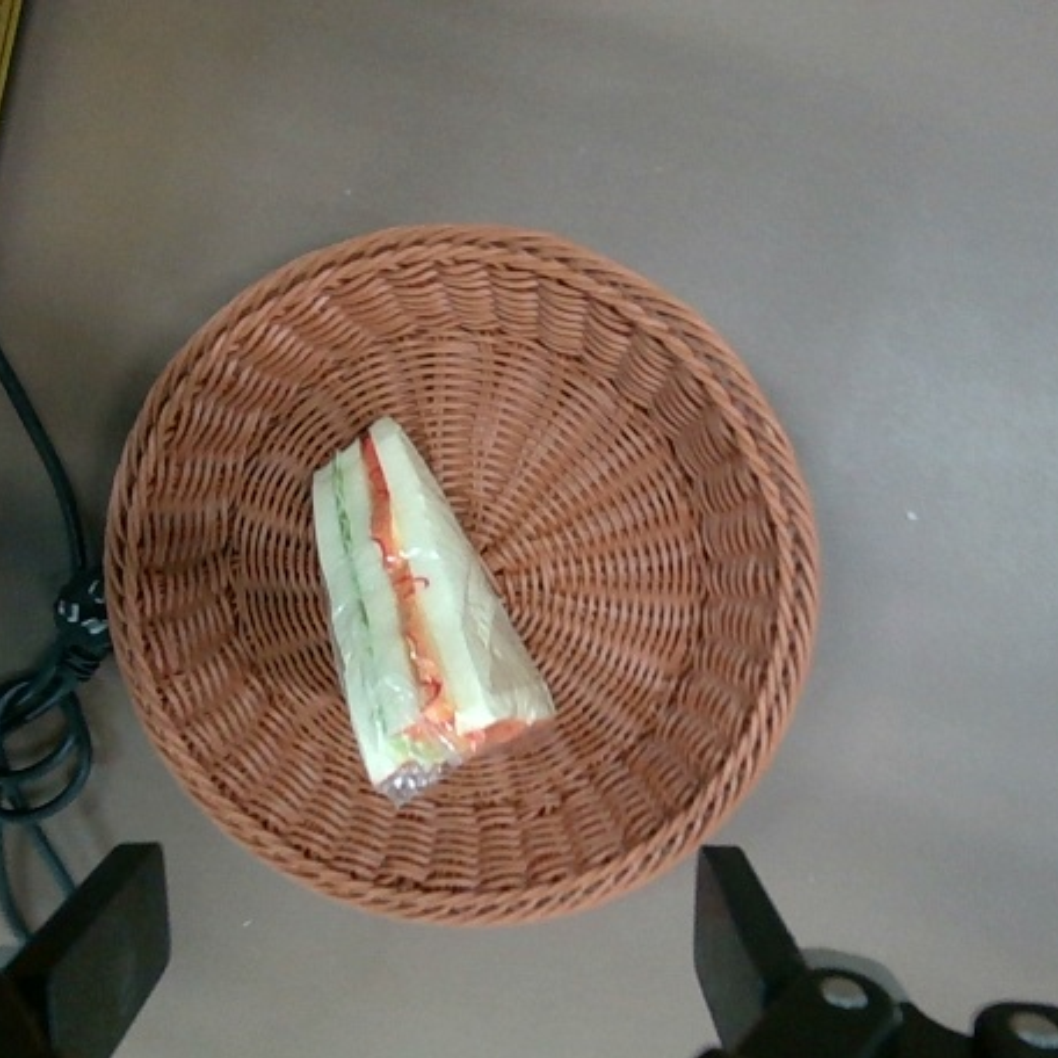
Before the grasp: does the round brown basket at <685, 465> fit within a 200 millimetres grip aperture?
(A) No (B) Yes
(A) No
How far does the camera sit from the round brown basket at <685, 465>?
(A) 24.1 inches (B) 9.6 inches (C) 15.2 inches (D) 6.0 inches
(C) 15.2 inches
